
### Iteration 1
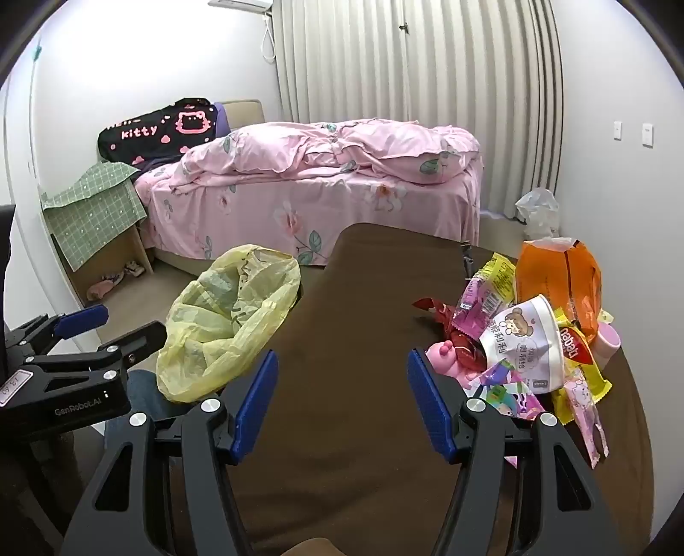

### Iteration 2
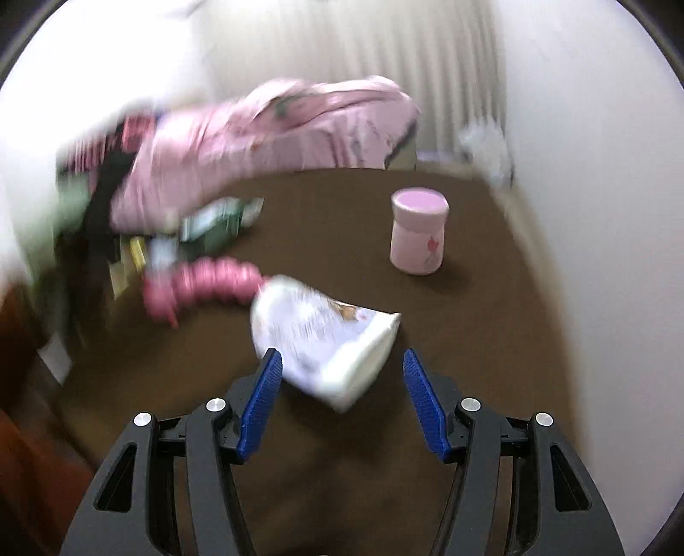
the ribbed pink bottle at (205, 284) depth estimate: 9.3 in.
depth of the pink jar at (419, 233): 8.7 in.
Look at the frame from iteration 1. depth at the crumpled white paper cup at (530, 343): 8.1 in.
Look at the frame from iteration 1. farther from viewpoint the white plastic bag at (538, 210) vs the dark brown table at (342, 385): The white plastic bag.
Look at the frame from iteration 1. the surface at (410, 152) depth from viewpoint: 19.2 in.
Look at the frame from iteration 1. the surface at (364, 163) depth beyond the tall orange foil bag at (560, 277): 14.3 in.
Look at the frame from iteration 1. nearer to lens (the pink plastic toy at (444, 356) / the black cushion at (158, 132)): The pink plastic toy.
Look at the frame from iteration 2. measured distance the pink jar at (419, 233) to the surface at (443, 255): 2.3 in.
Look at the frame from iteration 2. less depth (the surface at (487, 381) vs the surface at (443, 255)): The surface at (487, 381).
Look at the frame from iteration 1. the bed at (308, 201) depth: 27.1 in.
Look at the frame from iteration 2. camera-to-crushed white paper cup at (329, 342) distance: 5.6 in.
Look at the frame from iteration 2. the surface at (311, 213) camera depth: 14.0 in.
